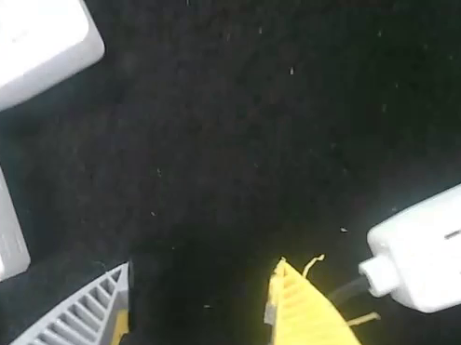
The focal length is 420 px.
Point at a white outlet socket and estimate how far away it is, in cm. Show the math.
Position in the image: (439, 255)
Opposite edges: (414, 205), (459, 304)
Size in pixels = √((459 - 414)² + (304 - 205)²) = 109 px
True size ≈ 3.3 cm
Distance = focal length × true size / size in pixels = 420 × 3.3 / 109 = 12.7 cm
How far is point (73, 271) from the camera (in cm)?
14.5
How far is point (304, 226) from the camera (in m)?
0.15
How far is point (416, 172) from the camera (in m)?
0.15
